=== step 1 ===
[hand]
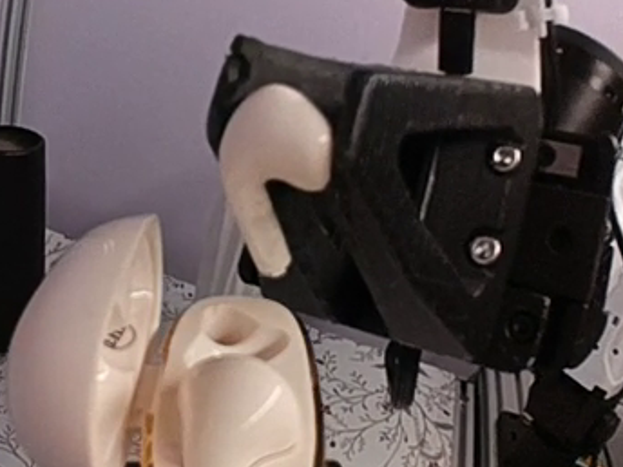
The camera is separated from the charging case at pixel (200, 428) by 66 mm.
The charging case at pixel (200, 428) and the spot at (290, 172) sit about 40 mm from each other.
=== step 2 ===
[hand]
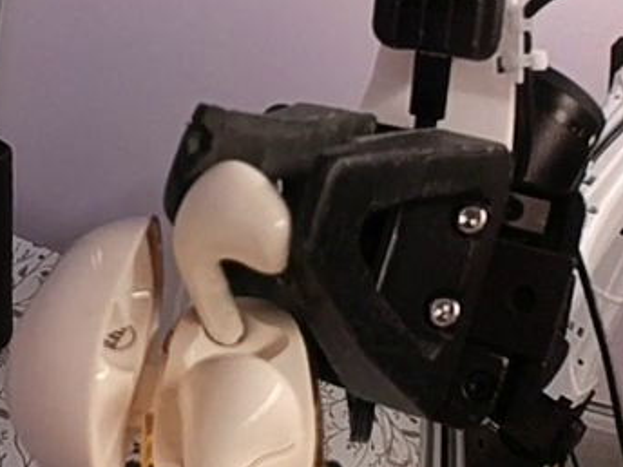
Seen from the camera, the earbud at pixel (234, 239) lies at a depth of 85 mm.
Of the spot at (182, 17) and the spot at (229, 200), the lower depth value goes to the spot at (229, 200).
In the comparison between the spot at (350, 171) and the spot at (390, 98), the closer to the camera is the spot at (350, 171).
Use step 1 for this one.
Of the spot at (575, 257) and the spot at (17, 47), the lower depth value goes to the spot at (575, 257).
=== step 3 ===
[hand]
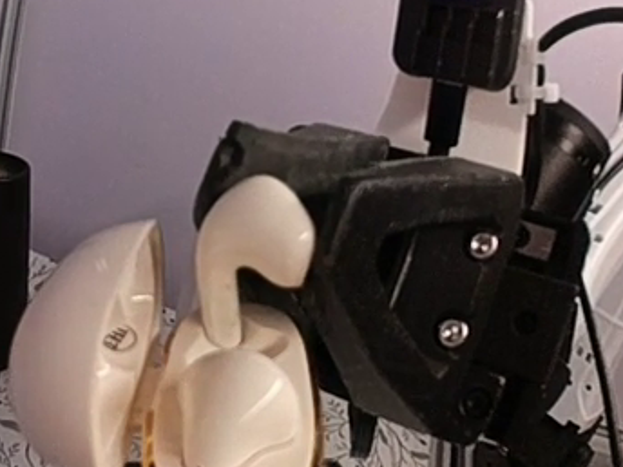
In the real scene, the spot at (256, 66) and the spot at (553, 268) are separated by 602 mm, point to point.
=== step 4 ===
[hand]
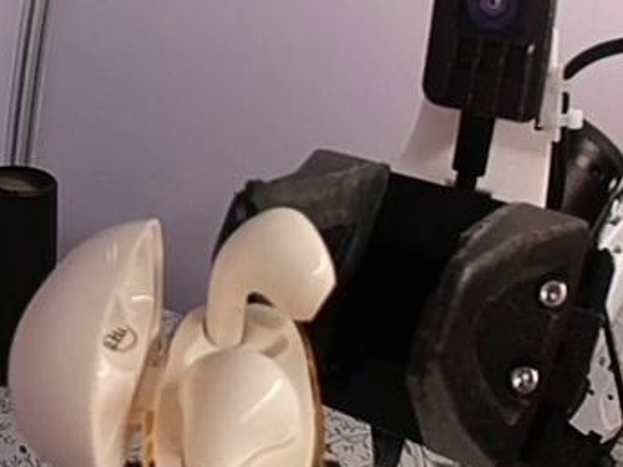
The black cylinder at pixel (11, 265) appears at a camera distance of 513 mm.
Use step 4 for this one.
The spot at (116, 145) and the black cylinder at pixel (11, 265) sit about 325 mm from each other.
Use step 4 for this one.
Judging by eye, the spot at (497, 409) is 122 mm from the camera.
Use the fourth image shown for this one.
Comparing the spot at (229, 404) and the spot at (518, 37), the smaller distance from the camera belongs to the spot at (229, 404).
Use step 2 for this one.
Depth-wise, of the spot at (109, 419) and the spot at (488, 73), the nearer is the spot at (109, 419).
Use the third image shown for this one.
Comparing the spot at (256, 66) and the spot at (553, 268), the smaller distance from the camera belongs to the spot at (553, 268).
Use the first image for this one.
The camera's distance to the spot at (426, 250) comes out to 112 mm.
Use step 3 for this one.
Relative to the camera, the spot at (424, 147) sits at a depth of 181 mm.
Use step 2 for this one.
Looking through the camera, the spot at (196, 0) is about 685 mm away.
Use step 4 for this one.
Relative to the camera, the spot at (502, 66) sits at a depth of 168 mm.
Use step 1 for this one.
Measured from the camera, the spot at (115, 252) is 78 mm away.
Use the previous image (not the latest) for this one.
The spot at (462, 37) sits 164 mm from the camera.
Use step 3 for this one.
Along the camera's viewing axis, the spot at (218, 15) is 699 mm out.
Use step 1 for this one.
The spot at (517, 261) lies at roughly 153 mm from the camera.
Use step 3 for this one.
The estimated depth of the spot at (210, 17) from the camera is 701 mm.
